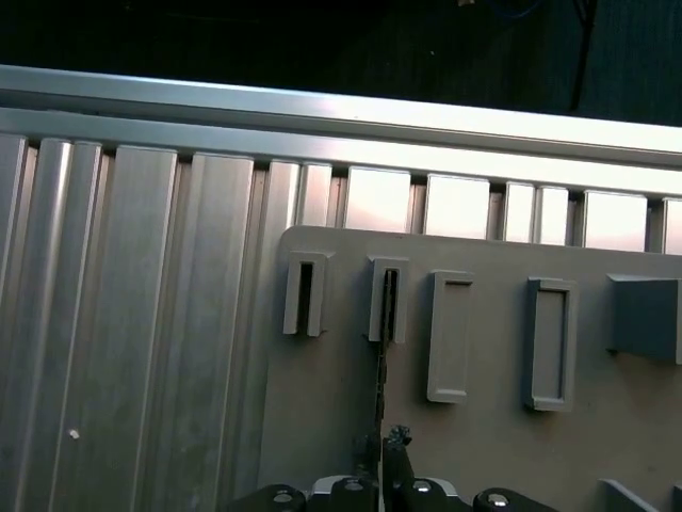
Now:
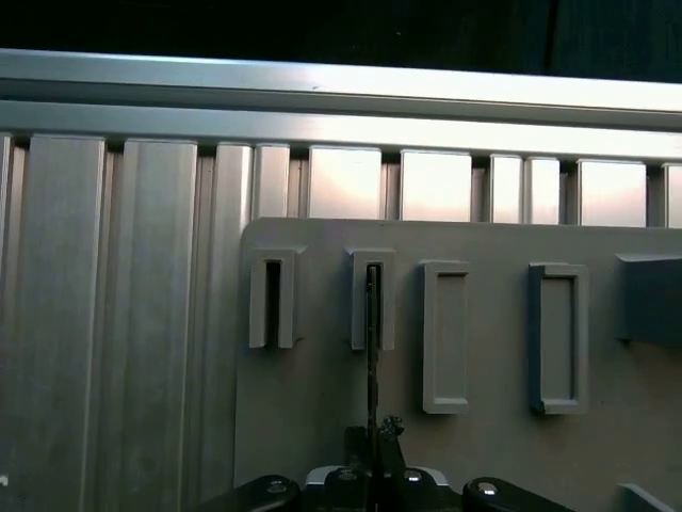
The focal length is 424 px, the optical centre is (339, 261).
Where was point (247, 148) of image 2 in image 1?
[296, 166]
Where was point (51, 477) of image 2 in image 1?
[117, 430]
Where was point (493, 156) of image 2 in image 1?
[509, 183]
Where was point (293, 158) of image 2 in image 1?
[334, 176]
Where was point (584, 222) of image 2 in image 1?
[587, 244]
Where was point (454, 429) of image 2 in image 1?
[458, 418]
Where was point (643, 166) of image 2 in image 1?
[644, 199]
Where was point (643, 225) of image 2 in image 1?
[640, 250]
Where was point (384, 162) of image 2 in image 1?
[412, 183]
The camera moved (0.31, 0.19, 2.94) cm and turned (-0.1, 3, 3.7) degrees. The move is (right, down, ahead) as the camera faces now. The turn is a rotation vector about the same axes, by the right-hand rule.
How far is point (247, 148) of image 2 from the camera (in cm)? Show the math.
Same point in image 1: (296, 166)
Lens distortion: small
With the camera's turn undone = (296, 166) rotated by (0.1, -3, -3.7) degrees = (267, 168)
Shift in x = 267 − 247 = 20 px
Pixels from centre = 267 − 339 = -72 px
Depth = (focal length × move right − pixels from centre × move ahead) / shift = (424 × 0.31 − (-72) × 2.94) / 20 = (131.44 − (-211.68)) / 20 = 343.12 / 20 = 17.2 cm
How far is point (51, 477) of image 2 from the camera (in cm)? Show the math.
Same point in image 1: (117, 430)
Lens distortion: small
With the camera's turn undone = (117, 430) rotated by (0.1, -3, -3.7) degrees = (100, 449)
Shift in x = 100 − 51 = 49 px
Pixels from centre = 100 − 339 = -239 px
Depth = (focal length × move right − pixels from centre × move ahead) / shift = (424 × 0.31 − (-239) × 2.94) / 49 = (131.44 − (-702.66)) / 49 = 834.1 / 49 = 17.0 cm
